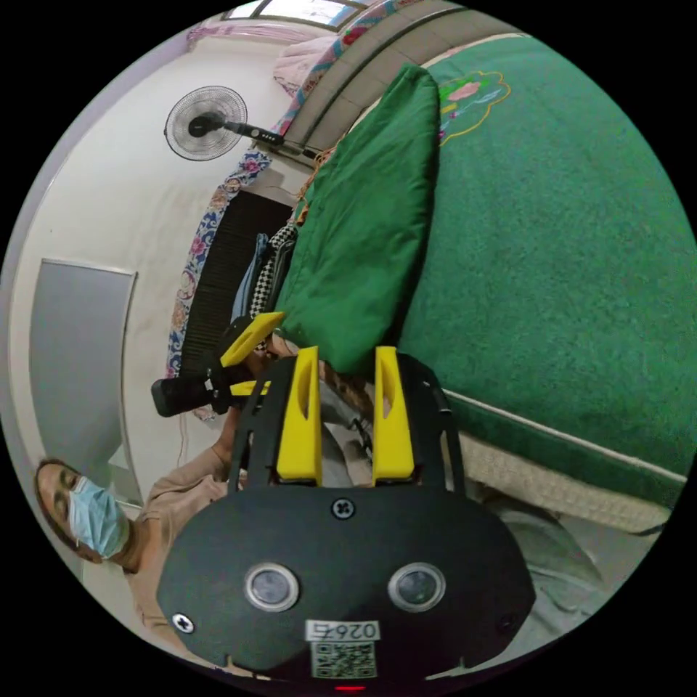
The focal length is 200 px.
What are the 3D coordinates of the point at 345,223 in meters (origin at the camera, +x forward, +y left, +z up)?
(0.397, 0.002, 0.287)

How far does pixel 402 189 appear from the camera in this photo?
265 mm

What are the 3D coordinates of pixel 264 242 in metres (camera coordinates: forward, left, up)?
(0.834, 0.385, 0.522)

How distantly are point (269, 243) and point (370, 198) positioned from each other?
2.373 feet

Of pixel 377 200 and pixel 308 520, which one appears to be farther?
pixel 377 200

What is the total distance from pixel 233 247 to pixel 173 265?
562 millimetres

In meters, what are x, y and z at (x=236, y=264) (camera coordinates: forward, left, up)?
(1.400, 0.878, 0.710)

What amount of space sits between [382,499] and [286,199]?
2154mm

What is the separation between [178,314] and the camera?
1.272 metres

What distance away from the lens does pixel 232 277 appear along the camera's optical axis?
4.635 ft

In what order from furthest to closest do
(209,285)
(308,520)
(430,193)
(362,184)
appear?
(209,285) > (362,184) > (430,193) > (308,520)

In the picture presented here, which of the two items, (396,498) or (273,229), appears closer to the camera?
(396,498)

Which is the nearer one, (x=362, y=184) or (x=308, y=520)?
(x=308, y=520)

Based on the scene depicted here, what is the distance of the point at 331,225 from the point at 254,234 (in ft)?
4.460

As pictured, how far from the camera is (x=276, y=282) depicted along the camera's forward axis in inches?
36.28

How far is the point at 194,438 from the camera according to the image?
62.38 inches

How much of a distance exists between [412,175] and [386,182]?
0.057 m

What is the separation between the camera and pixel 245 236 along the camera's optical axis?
1.380 meters

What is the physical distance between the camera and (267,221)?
1439 mm

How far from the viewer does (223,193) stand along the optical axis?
3.945ft

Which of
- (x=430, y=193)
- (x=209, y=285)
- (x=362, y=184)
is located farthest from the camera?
(x=209, y=285)

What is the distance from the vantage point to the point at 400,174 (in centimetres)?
26.8

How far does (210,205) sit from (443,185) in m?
1.864
